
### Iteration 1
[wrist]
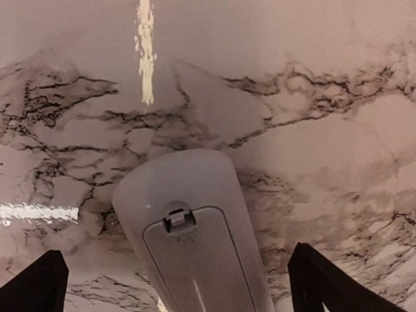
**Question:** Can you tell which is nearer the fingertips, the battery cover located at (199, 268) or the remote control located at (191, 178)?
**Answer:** the battery cover


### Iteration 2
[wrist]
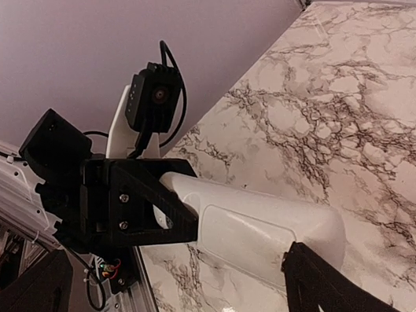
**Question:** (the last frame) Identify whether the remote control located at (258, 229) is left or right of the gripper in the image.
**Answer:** right

